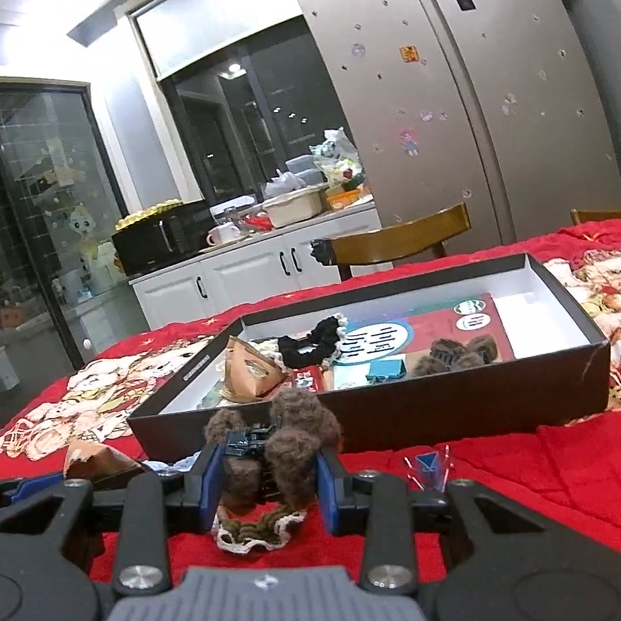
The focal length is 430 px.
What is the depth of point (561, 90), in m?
0.953
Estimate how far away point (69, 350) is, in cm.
193.8
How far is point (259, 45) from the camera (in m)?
1.919
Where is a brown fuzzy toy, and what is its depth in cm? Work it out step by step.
Pixel: (289, 451)
Edges: (286, 502), (294, 428)
Size in the image = sqrt((294 - 286)^2 + (502 - 428)^2) = 74 px
Actual size ≈ 2.5 cm
Distance from the camera = focal length * actual size / size in the image = 430 * 2.5 / 74 = 14.5 cm
